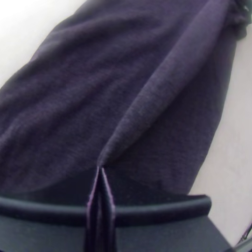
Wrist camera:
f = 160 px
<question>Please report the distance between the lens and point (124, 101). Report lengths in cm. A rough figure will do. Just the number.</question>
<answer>15</answer>
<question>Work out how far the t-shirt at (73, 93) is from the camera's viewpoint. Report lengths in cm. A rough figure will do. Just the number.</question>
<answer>13</answer>
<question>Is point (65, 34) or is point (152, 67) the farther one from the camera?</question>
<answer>point (152, 67)</answer>
